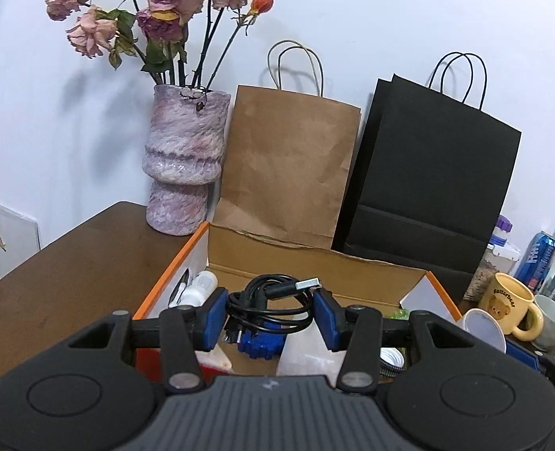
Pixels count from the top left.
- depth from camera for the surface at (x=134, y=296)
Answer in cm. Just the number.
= 31.6
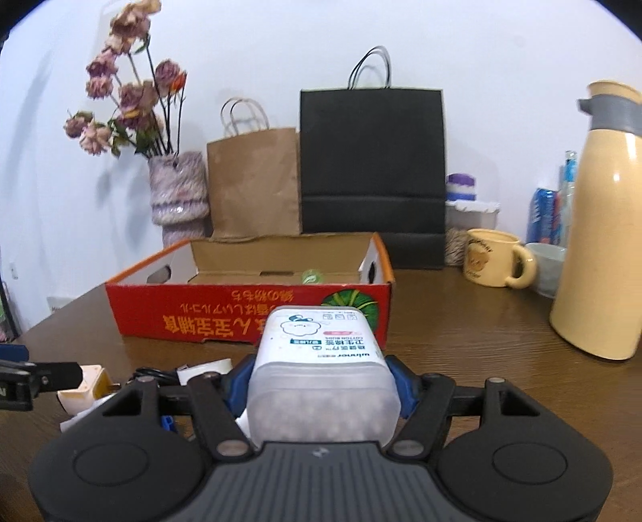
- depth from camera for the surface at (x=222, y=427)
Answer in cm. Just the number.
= 6.3
